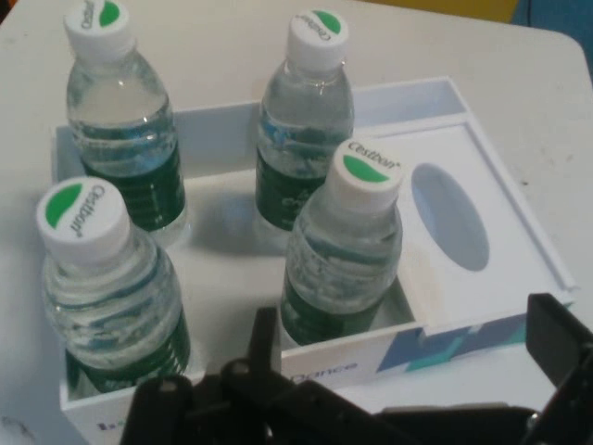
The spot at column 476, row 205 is 7.3 cm above the work surface.
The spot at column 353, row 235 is 15.3 cm above the work surface.
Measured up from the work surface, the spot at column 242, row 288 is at 0.0 cm.
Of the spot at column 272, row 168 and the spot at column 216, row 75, the spot at column 216, row 75 is lower.
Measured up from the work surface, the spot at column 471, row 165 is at 7.3 cm.
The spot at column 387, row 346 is 6.0 cm above the work surface.
